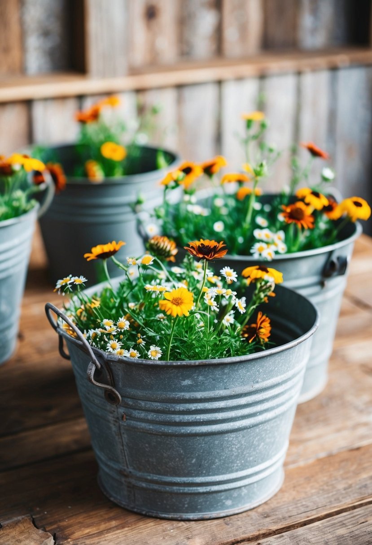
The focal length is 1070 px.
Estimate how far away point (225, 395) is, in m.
1.126
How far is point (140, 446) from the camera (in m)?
1.166
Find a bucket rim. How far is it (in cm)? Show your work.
Location: (216, 361)
Opposite edges: (65, 339), (314, 332)
Size in pixels = sqrt((314 - 65)^2 + (339 - 332)^2) = 249 px
True size ≈ 26.1 cm
Depth = focal length * true size / size in pixels = 1070 * 26.1 / 249 = 112.2 cm
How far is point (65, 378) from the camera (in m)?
1.513
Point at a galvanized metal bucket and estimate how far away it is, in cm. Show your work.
Location: (194, 419)
Opposite edges: (96, 450), (301, 385)
Size in pixels = sqrt((301 - 96)^2 + (450 - 385)^2) = 215 px
True size ≈ 23.6 cm
Depth = focal length * true size / size in pixels = 1070 * 23.6 / 215 = 117.5 cm
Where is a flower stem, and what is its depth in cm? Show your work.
Location: (202, 284)
Opposite edges: (195, 310), (206, 260)
Size in pixels = sqrt((206 - 195)^2 + (310 - 260)^2) = 51 px
True size ≈ 5.5 cm
Depth = focal length * true size / size in pixels = 1070 * 5.5 / 51 = 115.4 cm
